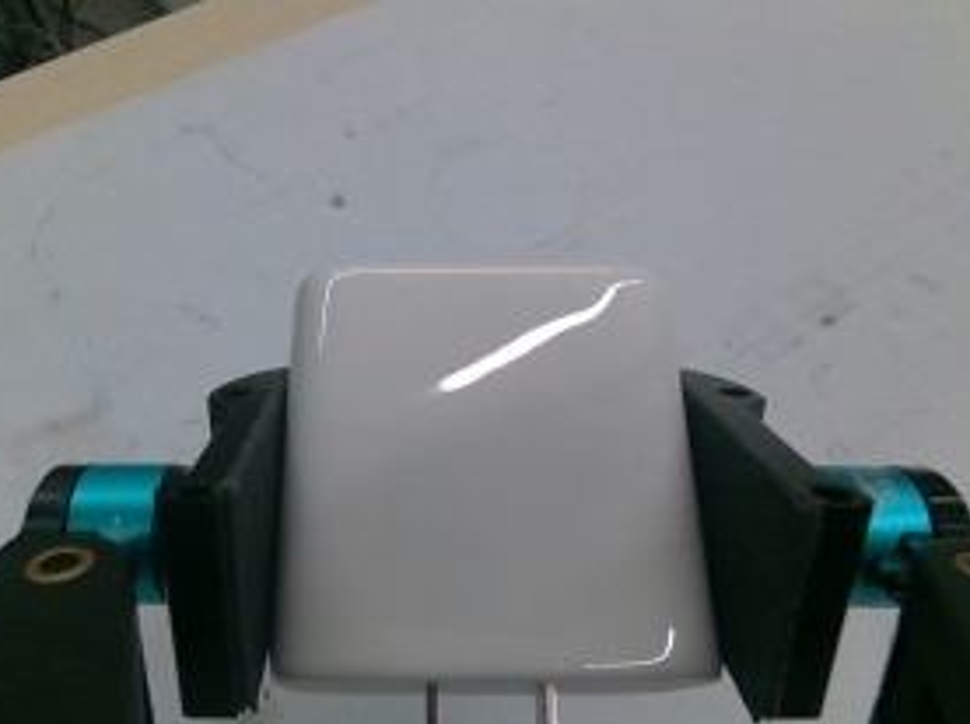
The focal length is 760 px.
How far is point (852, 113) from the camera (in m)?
0.244
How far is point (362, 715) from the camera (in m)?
0.165
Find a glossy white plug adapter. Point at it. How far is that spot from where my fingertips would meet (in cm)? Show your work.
Where the fingertips would meet: pixel (475, 469), depth ≈ 11.4 cm
Glossy white plug adapter: pixel (495, 550), depth ≈ 8.7 cm
Forward = object depth - fingertip depth = 8.7 - 11.4 = -2.7 cm
Right of the fingertips ≈ 0.0 cm
Down from the fingertips ≈ 0.7 cm
Distance = sqrt(forward^2 + right^2 + down^2) = sqrt((-2.7)^2 + 0.0^2 + 0.7^2) = 2.8 cm
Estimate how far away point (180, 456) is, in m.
0.201
